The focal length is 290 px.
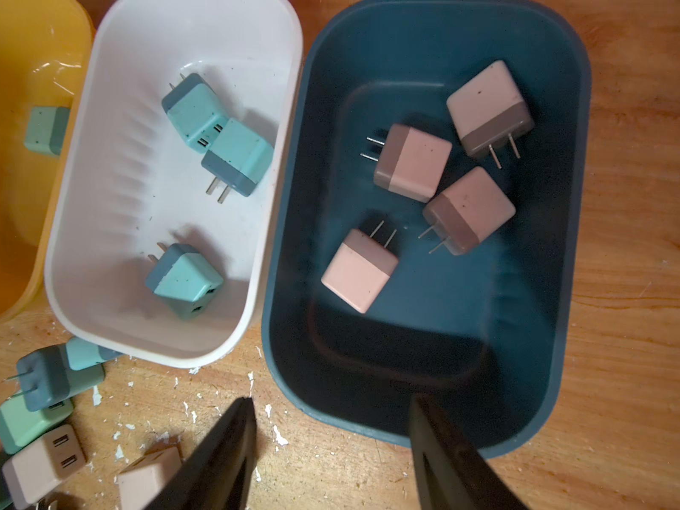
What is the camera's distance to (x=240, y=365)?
24.4 cm

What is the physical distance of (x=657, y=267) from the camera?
0.207 m

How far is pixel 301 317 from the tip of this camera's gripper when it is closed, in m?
0.132

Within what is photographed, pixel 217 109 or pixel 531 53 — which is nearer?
pixel 531 53

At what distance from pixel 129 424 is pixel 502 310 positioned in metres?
0.326

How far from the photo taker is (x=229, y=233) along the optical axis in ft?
0.822

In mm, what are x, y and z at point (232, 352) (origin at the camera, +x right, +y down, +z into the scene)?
(-94, 79, 246)

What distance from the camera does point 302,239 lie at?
21.0cm

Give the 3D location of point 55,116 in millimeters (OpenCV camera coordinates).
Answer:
(-262, -119, 253)

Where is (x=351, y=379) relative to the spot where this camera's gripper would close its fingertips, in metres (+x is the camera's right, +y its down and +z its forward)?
(0.010, 0.038, 0.120)

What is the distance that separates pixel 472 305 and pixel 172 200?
271 mm

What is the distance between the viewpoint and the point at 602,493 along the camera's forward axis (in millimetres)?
203

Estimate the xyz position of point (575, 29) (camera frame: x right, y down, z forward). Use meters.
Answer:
(0.182, -0.163, 0.223)

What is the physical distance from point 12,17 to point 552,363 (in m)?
0.500

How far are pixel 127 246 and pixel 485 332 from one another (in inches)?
12.07

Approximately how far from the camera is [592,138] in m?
0.217

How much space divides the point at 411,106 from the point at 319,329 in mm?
185

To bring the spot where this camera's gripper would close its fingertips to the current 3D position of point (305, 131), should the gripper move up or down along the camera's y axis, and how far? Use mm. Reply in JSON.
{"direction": "up", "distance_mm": 126}

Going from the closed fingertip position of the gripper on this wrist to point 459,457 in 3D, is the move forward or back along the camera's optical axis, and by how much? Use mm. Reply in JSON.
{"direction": "back", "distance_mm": 28}

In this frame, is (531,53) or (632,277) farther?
(632,277)

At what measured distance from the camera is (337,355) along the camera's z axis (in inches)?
9.00

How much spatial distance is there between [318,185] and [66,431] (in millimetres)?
306

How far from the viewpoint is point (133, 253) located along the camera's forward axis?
0.256 m

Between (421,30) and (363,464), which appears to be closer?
(421,30)

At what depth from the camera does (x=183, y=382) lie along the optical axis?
25.0cm
